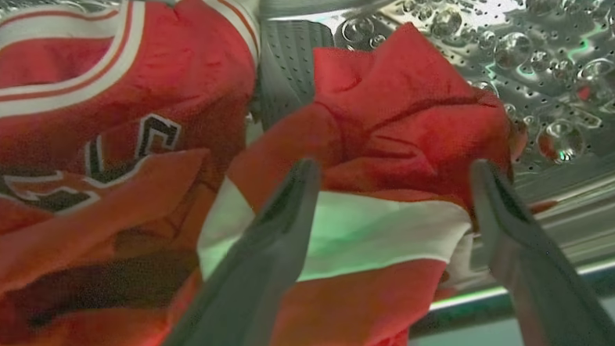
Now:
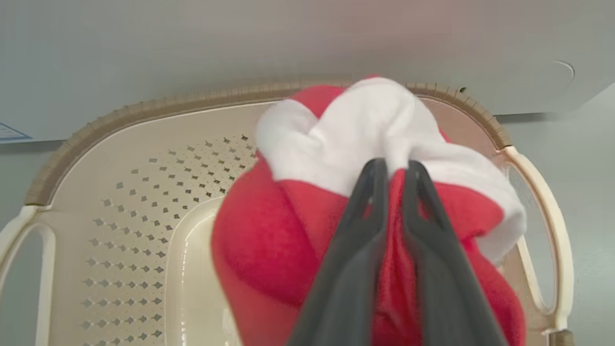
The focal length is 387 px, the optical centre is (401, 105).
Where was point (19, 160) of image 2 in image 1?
out of view
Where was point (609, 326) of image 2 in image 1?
out of view
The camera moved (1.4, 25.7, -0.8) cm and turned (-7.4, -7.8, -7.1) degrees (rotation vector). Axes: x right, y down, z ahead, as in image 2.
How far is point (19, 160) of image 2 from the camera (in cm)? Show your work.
In image 1: out of view, so can't triangulate
Depth by eye ≈ 30.5 cm
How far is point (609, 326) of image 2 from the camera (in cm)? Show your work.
In image 1: out of view, so can't triangulate
Depth by eye ≈ 34.9 cm
